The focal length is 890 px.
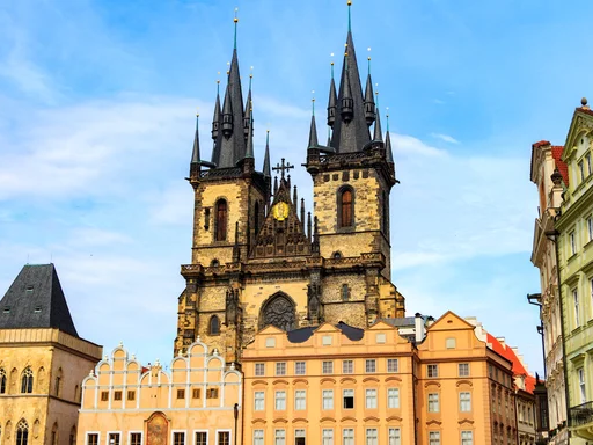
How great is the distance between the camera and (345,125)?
7775 cm

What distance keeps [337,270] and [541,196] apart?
120 feet

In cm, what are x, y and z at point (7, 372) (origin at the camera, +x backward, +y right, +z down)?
(-5859, -1906, 989)

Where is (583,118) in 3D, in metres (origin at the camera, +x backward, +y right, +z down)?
(-26.98, 8.71, -3.15)

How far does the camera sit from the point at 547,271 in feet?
114

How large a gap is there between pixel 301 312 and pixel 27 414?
892 inches

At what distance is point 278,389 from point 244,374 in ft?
7.69

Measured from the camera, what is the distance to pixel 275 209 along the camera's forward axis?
7581cm

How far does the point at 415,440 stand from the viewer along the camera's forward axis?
166 ft

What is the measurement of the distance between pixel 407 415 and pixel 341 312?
19.9 m

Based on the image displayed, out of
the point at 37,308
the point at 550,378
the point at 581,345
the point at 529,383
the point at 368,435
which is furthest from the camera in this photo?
the point at 529,383

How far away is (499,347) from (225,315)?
23782 millimetres

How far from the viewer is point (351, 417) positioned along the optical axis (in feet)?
169

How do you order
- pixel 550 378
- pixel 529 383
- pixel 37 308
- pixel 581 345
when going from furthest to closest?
1. pixel 529 383
2. pixel 37 308
3. pixel 550 378
4. pixel 581 345

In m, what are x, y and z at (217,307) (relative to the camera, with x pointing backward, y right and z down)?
(-72.81, -6.50, 6.98)

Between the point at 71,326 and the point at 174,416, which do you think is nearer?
the point at 174,416

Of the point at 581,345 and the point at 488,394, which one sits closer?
the point at 581,345

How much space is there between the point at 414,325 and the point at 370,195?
13029 millimetres

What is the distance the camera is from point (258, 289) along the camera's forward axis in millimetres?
72312

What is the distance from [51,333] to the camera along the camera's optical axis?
5900 centimetres

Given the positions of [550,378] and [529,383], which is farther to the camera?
[529,383]

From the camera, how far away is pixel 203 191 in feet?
257

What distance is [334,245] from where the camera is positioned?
7313 centimetres
